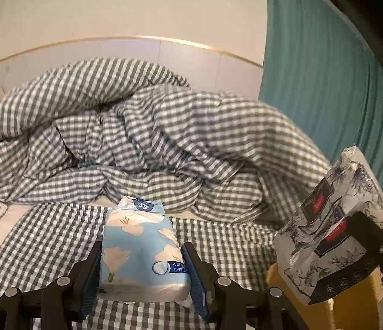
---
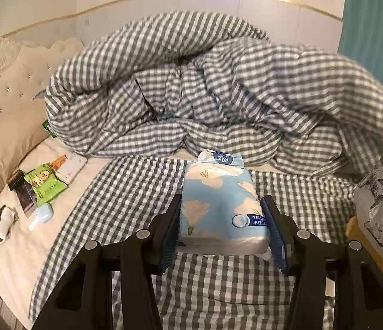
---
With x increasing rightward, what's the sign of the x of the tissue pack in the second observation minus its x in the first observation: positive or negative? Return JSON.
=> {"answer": "positive"}
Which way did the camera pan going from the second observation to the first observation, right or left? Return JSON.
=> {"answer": "right"}
